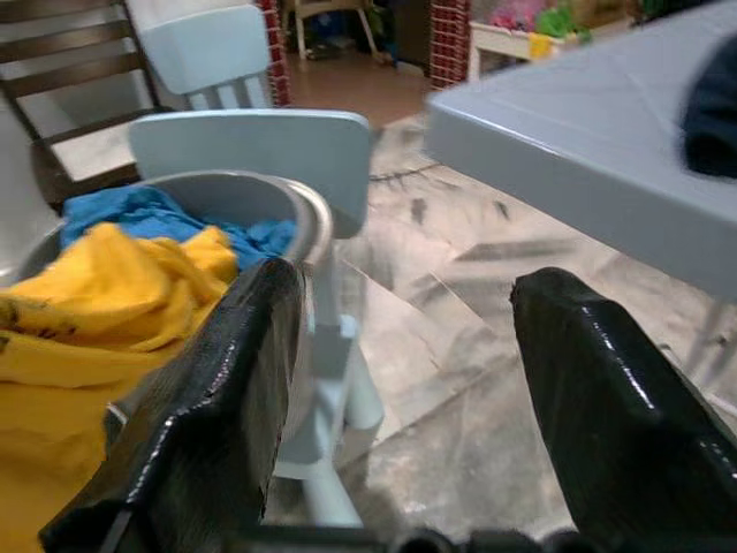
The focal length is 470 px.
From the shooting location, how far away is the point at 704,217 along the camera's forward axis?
0.23 m

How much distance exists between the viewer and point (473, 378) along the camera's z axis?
40.84 inches

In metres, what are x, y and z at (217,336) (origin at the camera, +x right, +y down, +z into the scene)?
(-0.022, 0.009, 0.069)

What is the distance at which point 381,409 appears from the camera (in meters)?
0.98

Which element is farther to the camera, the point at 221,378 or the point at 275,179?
the point at 275,179

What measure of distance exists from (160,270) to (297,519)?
630mm

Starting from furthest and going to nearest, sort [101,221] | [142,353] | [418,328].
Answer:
[418,328], [101,221], [142,353]

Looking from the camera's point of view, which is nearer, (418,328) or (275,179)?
(275,179)

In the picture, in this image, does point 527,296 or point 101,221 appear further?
point 101,221

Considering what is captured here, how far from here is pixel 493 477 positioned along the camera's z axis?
866 millimetres

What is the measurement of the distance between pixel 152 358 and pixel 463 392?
79.1cm

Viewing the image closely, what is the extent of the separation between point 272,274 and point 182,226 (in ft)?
1.68

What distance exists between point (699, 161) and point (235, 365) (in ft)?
0.92

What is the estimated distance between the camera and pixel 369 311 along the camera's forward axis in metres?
1.22

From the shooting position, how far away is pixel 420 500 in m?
0.85

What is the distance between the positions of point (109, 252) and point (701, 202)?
394mm

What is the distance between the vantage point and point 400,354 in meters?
1.10

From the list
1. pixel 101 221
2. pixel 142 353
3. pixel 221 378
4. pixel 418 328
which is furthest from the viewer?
pixel 418 328

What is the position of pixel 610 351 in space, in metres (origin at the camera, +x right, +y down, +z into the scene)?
(0.034, 0.011, 0.066)

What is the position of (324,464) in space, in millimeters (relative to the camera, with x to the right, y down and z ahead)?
(-60, 254, 619)

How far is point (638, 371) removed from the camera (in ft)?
0.21

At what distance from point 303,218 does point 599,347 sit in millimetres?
463

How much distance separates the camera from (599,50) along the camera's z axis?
1.362ft
